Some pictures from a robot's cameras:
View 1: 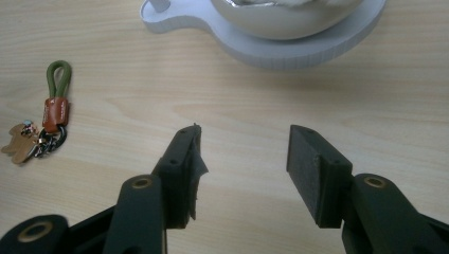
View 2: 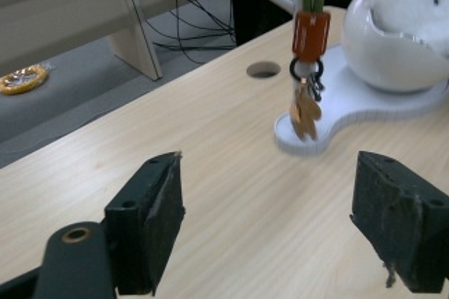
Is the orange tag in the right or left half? right
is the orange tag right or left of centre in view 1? left
